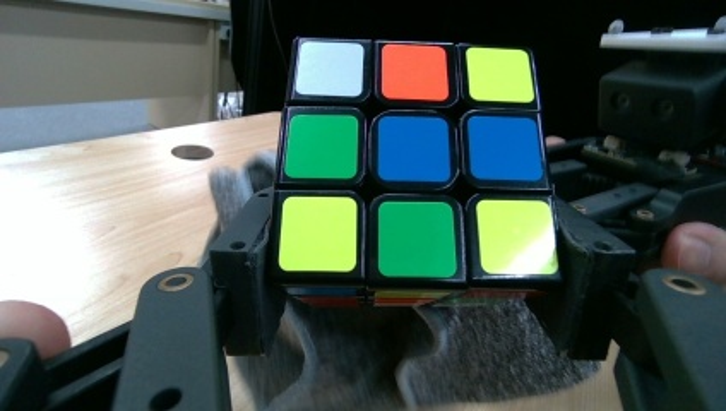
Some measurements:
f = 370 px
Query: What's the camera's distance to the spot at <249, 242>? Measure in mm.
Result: 75 mm
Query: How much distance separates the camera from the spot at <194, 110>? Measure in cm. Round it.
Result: 182 cm
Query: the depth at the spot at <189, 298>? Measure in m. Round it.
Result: 0.07 m
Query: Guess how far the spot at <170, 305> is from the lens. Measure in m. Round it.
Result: 0.06 m
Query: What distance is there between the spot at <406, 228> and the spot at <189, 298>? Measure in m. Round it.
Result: 0.04 m
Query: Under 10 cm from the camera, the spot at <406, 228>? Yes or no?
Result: Yes
